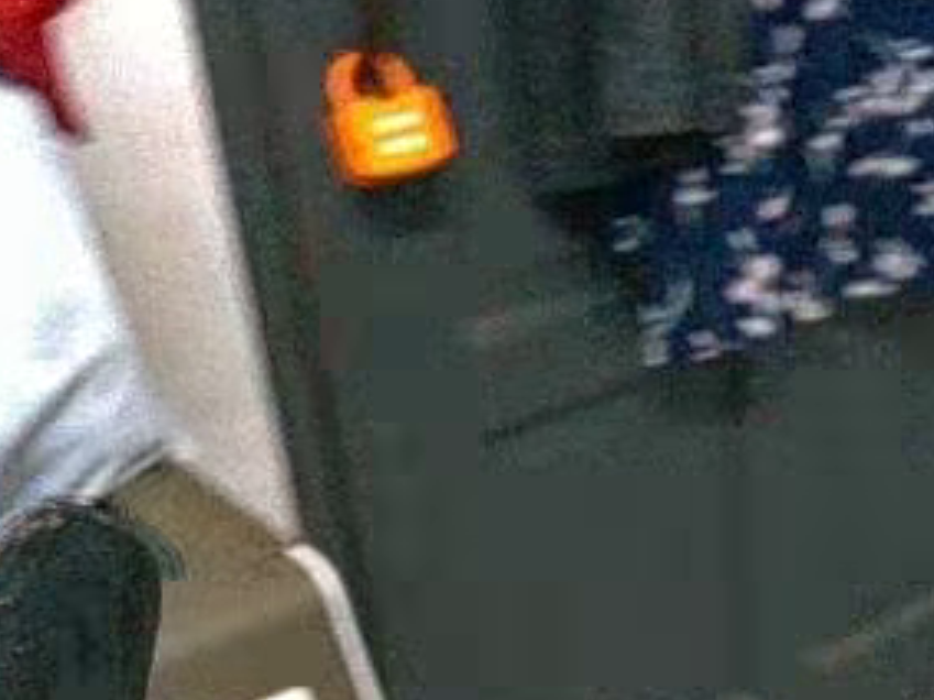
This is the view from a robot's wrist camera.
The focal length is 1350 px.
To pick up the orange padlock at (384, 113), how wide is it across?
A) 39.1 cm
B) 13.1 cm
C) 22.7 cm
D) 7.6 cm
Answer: D)
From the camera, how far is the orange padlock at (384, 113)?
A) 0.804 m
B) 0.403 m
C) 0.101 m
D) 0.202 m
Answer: A)
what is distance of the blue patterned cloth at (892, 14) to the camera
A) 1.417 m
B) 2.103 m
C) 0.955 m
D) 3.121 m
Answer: C)
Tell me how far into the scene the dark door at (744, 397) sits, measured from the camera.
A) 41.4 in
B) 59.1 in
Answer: A)
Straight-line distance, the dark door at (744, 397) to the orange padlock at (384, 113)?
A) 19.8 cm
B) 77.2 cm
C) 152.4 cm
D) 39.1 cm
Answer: D)
